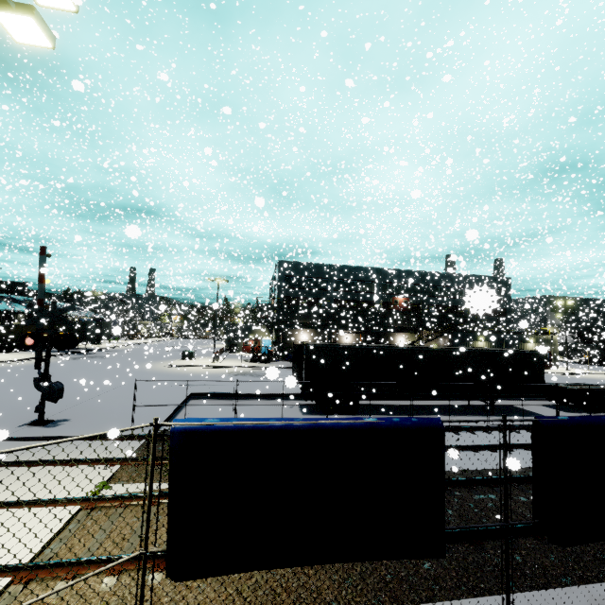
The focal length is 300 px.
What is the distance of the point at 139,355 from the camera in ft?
140

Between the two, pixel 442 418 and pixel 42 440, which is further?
pixel 442 418

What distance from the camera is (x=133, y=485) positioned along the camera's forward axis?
8.38 metres

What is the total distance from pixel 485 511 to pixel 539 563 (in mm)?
1618

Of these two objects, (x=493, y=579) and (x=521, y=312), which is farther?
(x=521, y=312)

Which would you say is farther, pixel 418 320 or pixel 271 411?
pixel 418 320

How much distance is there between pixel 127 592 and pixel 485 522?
7.49 m

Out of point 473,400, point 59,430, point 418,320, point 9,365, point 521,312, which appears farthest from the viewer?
point 521,312

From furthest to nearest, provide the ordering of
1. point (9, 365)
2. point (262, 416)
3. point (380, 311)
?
point (380, 311) → point (9, 365) → point (262, 416)

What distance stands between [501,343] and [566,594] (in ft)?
147

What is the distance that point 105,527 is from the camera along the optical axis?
6543 mm

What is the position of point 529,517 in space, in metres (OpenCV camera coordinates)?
(5.53, 5.23, 7.35)

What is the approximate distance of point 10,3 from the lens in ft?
17.2

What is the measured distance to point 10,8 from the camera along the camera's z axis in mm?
5281

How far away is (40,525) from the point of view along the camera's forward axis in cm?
640

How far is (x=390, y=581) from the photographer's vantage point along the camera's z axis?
5355mm

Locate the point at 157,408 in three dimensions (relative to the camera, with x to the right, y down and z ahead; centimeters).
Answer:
(-744, 545, 1551)

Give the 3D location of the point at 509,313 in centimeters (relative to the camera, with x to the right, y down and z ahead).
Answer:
(3595, 189, 5266)

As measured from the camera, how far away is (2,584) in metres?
4.93

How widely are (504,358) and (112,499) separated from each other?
68.2 feet

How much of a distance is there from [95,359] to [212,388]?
2449cm

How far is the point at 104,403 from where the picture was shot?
16.2 m

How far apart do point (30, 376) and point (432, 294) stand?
51.7 m
